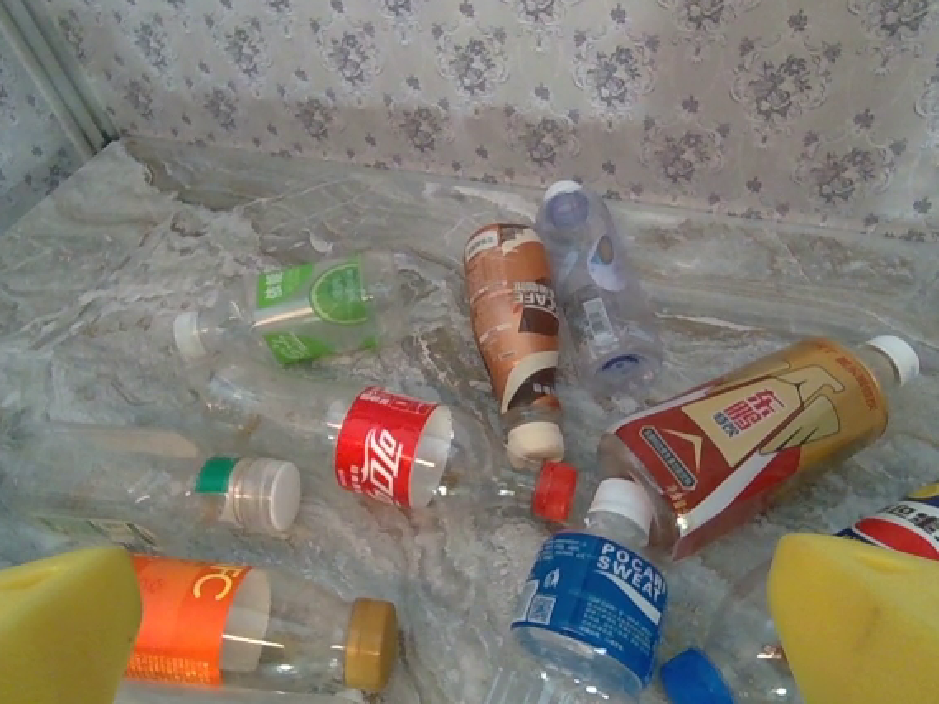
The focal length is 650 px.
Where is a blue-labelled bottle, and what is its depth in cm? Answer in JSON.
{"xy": [578, 657], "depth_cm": 26.5}
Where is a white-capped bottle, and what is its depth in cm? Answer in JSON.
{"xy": [302, 312], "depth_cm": 43.1}
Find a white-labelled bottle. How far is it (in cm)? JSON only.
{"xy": [603, 302], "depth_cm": 39.6}
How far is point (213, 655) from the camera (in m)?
0.289
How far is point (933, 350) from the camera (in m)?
0.406
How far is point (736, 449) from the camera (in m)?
0.309
